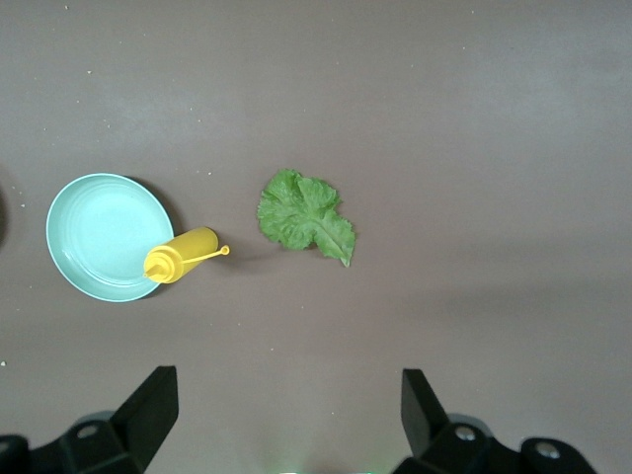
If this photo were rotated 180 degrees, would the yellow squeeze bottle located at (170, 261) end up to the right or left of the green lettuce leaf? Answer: right
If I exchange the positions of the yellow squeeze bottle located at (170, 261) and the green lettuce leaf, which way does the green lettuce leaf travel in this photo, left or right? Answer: left
